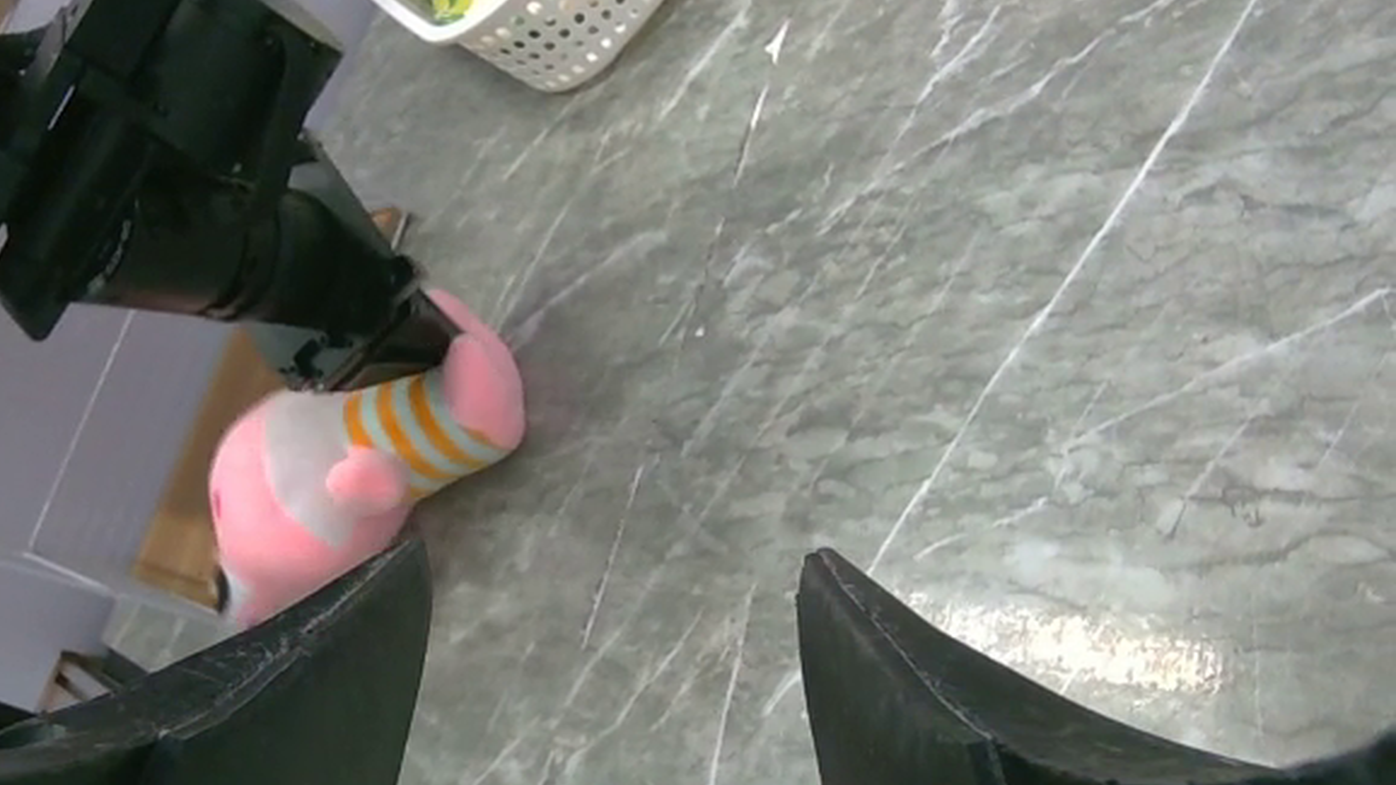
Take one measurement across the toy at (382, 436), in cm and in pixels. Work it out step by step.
Real size ≈ 17.1 cm
Edge pixels: (218, 541), (510, 356)
Apparent size = √((510 - 218)² + (541 - 356)²) = 346 px
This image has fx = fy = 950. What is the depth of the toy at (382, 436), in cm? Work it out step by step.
Distance = focal length · real size / apparent size = 950 · 17.1 / 346 = 47.0 cm
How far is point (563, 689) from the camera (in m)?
0.40
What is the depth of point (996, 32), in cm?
38.3
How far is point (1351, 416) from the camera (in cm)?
25.4
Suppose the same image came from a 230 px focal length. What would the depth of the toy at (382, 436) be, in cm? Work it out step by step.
Distance = focal length · real size / apparent size = 230 · 17.1 / 346 = 11.4 cm
